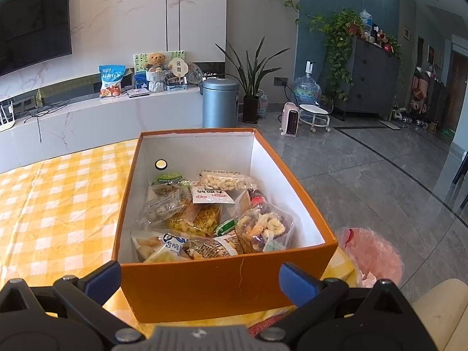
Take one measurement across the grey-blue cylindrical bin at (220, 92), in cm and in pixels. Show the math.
Real size ≈ 24.0 cm
Opposite edges: (202, 103), (238, 103)
Size in the image = 238 − 202 = 36 px
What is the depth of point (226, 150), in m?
0.463
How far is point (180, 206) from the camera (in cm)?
37.9
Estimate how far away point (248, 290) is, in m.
0.243
